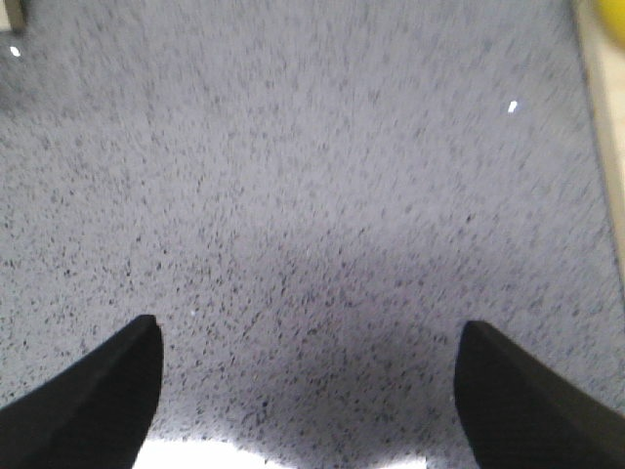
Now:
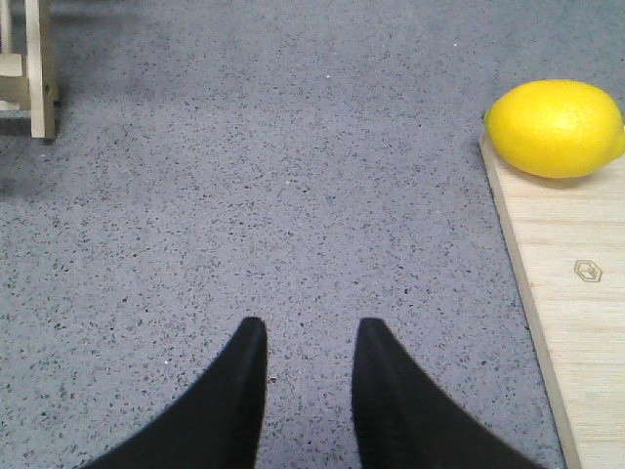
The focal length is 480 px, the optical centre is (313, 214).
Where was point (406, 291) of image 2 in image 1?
[469, 218]
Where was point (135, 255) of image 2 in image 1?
[143, 182]
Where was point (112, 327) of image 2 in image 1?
[130, 272]
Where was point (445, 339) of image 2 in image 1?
[515, 276]
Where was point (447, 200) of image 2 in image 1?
[526, 91]
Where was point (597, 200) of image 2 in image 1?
out of view
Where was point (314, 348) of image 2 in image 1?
[360, 291]
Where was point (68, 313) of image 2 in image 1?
[79, 256]
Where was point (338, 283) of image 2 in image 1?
[386, 211]
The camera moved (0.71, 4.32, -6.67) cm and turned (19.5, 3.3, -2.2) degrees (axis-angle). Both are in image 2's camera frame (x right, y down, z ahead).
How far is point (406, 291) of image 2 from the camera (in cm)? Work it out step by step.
Match in image 1: (469, 218)
Lens distortion: small
With the camera's turn undone = (469, 218) rotated by (-19.5, -3.3, 2.2) degrees = (444, 393)
Shift in y = 393 - 291 = 102 px
Pixels from centre = 393 - 214 = 179 px
Depth = (focal length * move down - pixels from centre * move ahead) / shift = (480 * 4.32 - 179 * (-6.67)) / 102 = (2073.6 - (-1193.93)) / 102 = 3267.53 / 102 = 32.0 cm
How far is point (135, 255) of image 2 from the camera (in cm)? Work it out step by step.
Match in image 1: (143, 182)
Lens distortion: small
With the camera's turn undone = (143, 182) rotated by (-19.5, -3.3, 2.2) degrees = (103, 342)
Shift in y = 342 - 255 = 87 px
Pixels from centre = 342 - 214 = 128 px
Depth = (focal length * move down - pixels from centre * move ahead) / shift = (480 * 4.32 - 128 * (-6.67)) / 87 = (2073.6 - (-853.76)) / 87 = 2927.36 / 87 = 33.6 cm
